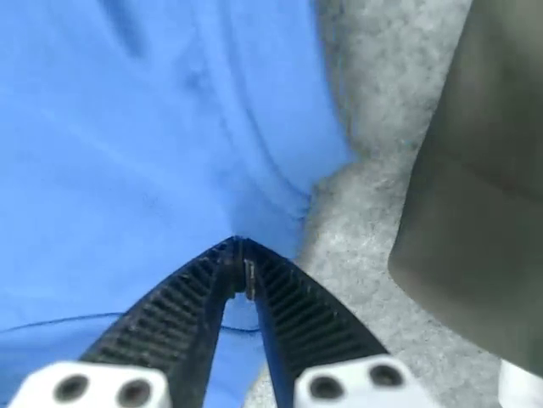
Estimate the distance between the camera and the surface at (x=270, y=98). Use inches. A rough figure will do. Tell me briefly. 4 inches from the camera.
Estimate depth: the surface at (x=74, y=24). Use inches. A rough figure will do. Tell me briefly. Looks like 4 inches.
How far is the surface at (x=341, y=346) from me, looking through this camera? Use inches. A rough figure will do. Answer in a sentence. That's 3 inches.
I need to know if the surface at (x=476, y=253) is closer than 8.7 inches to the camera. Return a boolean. True
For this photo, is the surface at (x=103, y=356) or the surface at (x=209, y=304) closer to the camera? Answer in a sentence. I'd say the surface at (x=103, y=356).
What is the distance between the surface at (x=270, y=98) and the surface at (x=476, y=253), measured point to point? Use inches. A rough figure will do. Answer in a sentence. I'd say 3 inches.
